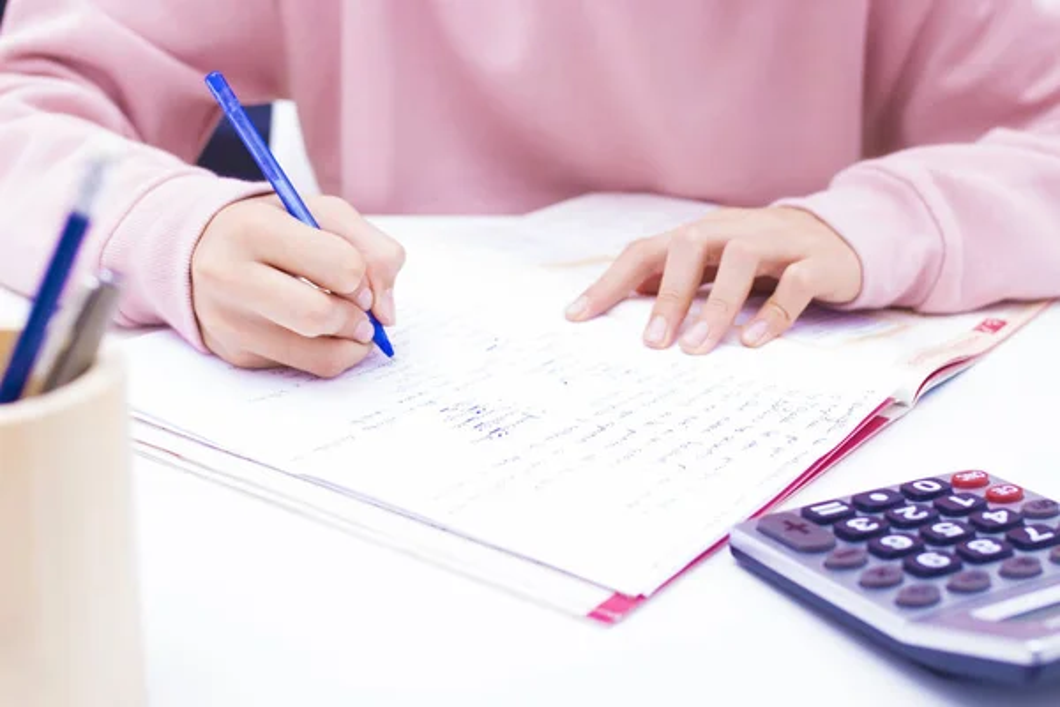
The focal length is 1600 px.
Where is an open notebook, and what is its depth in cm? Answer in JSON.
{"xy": [552, 414], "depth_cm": 66.0}
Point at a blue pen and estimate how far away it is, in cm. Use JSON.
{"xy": [274, 170], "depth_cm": 69.3}
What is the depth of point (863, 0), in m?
1.03
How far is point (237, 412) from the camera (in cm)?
65.5
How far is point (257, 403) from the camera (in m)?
0.67
